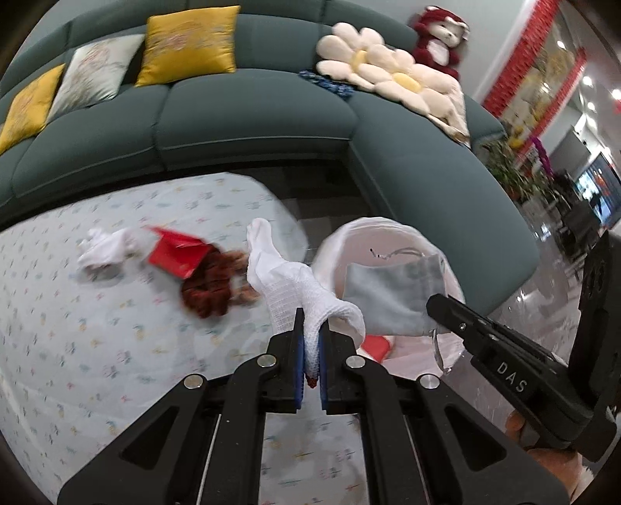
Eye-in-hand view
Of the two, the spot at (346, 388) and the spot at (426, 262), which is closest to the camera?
the spot at (346, 388)
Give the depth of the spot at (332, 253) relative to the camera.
12.0 in
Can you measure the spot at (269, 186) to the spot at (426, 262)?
36.3 in
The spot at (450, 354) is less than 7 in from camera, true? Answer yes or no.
no
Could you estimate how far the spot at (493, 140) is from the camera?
39.6 in
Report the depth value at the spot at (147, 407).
6.9 in
